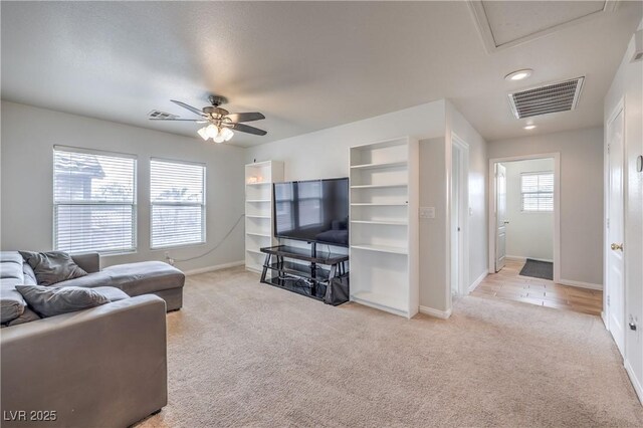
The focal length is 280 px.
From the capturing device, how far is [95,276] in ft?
9.75

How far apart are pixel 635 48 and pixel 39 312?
3733 millimetres

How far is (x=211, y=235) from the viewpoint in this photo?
5367 millimetres

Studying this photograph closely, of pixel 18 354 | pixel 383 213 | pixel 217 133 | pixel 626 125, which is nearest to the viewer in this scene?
pixel 18 354

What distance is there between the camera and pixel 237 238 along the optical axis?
5.79m

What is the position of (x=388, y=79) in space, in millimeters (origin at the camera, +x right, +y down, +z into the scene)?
(633, -1272, 2678)

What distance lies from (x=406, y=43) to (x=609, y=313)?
3.26m

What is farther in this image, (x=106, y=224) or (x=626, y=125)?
(x=106, y=224)

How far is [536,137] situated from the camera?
15.3 ft

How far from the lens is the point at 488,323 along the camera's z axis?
301 centimetres

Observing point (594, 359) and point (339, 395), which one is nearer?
point (339, 395)

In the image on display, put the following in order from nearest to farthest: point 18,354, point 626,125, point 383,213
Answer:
1. point 18,354
2. point 626,125
3. point 383,213

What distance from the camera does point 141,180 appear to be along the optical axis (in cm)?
446

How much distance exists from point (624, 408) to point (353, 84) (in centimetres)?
311

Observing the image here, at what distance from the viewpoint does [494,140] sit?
4.97 metres

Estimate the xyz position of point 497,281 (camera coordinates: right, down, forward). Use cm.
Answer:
(290, 112, 464)

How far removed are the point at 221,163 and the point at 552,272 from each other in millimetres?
6526

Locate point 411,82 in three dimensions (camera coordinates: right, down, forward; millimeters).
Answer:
(869, -1267, 2729)

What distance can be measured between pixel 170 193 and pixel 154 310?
3.62 metres

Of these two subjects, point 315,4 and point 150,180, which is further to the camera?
point 150,180

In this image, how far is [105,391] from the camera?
151 centimetres

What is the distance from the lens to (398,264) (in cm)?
351

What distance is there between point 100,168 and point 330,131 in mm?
3392
